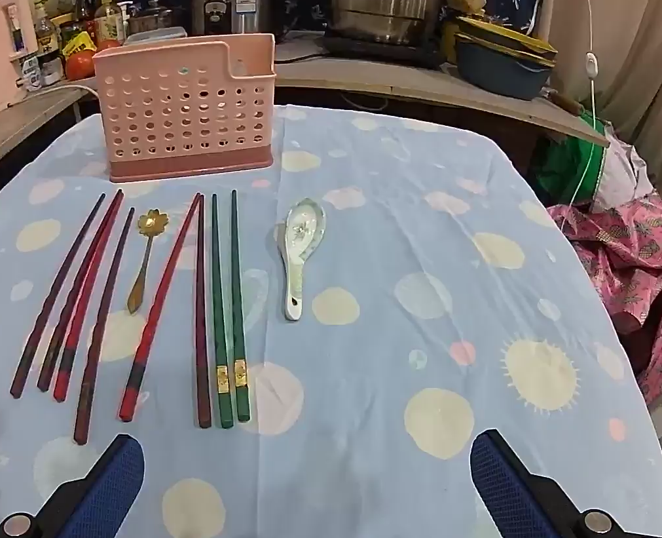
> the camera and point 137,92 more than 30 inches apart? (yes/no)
No
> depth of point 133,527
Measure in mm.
156
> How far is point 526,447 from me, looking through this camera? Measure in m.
0.212
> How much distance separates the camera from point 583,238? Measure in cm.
82.6
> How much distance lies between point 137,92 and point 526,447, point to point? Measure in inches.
17.3
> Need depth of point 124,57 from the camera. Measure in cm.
31.3
